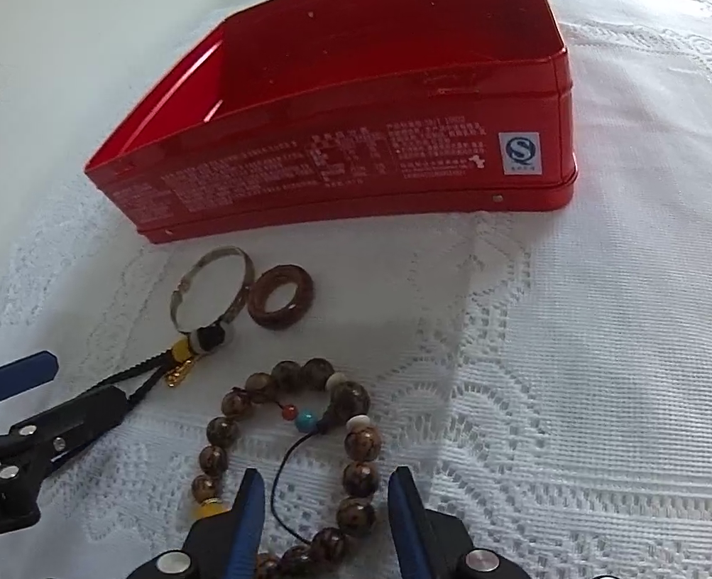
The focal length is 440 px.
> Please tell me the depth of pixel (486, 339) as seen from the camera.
Pixel (486, 339) sits about 14.3cm away.
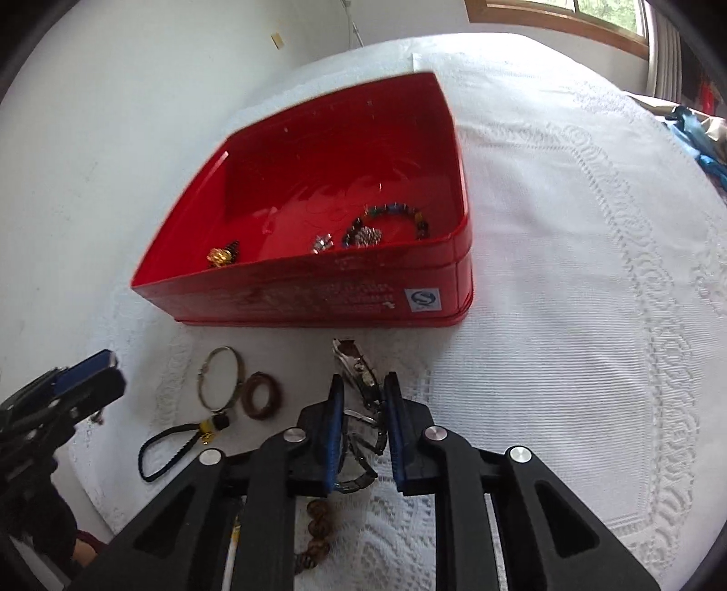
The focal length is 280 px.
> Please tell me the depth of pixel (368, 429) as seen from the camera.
Pixel (368, 429) sits about 12.9cm away.
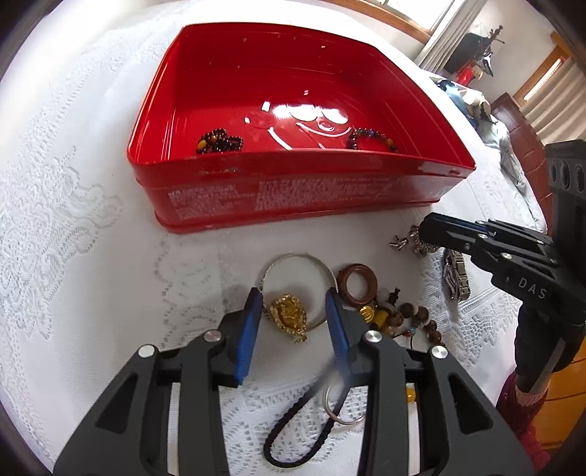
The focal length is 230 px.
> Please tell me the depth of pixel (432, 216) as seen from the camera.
Pixel (432, 216) sits about 14.5cm away.
